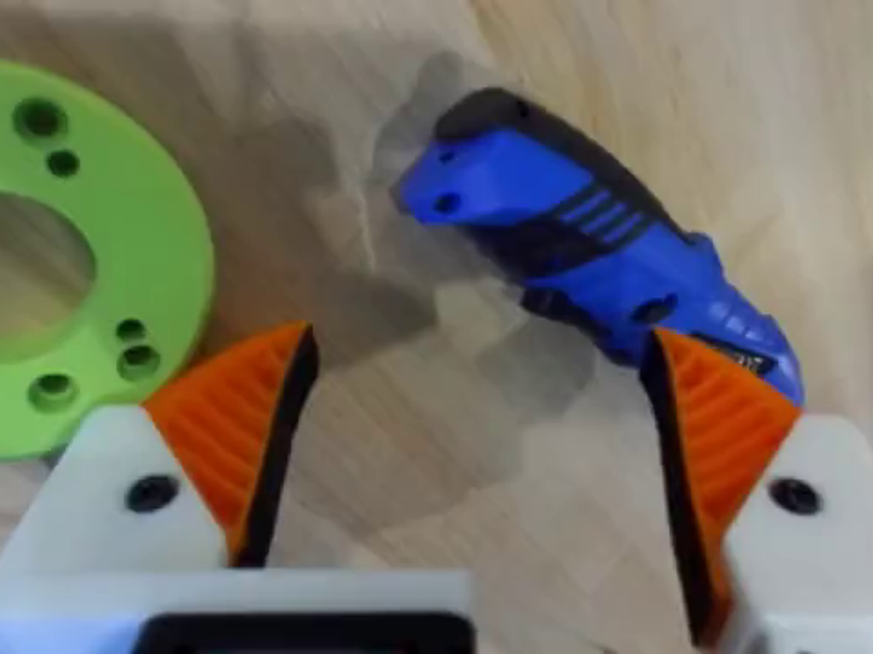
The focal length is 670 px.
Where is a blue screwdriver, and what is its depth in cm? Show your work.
Position in the image: (606, 273)
Edges: (572, 322), (663, 209)
Apparent size = sqrt((663 - 572)^2 + (322 - 209)^2) = 145 px
Actual size ≈ 4.4 cm
Distance from the camera = focal length * actual size / apparent size = 670 * 4.4 / 145 = 20.3 cm
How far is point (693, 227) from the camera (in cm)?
26.9
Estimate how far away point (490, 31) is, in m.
0.197
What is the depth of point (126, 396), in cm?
15.9
